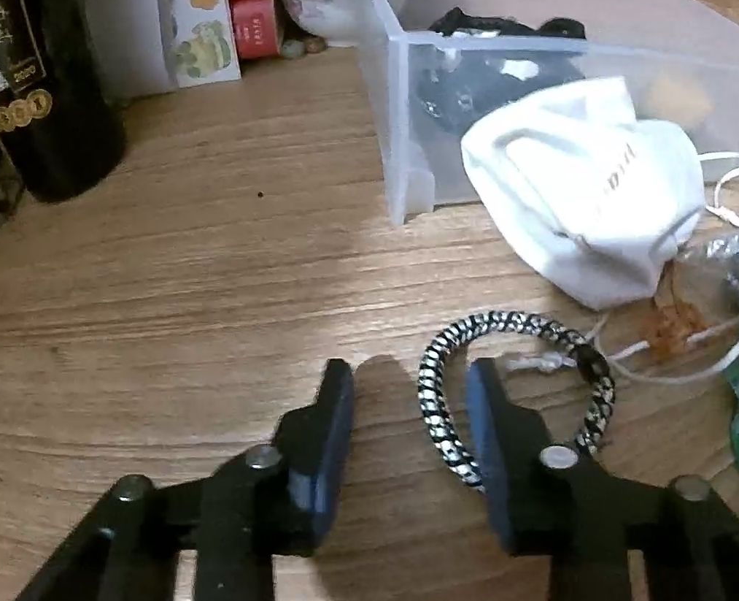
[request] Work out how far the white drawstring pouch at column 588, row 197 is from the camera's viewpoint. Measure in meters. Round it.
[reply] The depth is 0.12 meters.
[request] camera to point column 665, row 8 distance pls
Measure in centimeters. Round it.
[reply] 23 centimeters.
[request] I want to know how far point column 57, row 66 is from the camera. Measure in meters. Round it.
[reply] I'd estimate 0.16 meters.
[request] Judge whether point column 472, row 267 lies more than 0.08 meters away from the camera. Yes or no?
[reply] yes
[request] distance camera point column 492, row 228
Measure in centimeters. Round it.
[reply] I'd estimate 17 centimeters.
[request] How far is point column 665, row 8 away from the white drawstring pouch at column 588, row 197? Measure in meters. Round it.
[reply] approx 0.27 meters
